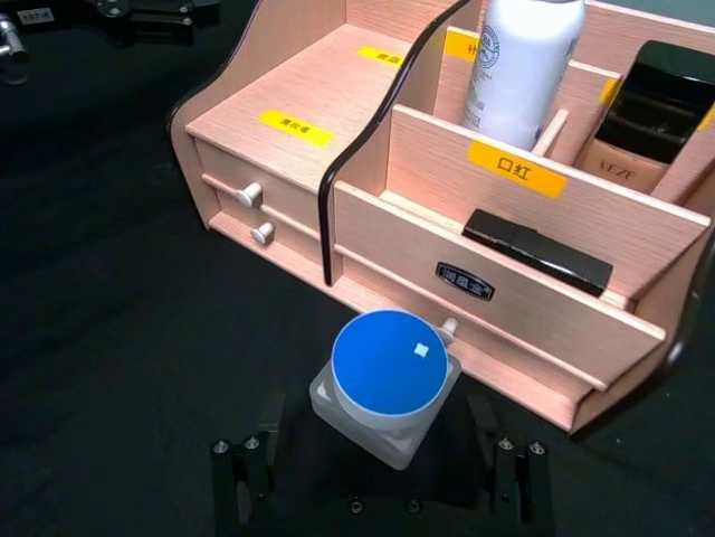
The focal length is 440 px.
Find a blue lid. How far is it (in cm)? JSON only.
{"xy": [388, 355], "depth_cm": 20.3}
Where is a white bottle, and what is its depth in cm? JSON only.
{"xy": [530, 36], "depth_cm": 18.9}
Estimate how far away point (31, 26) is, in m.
0.27
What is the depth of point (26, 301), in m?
0.28
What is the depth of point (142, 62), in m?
0.47
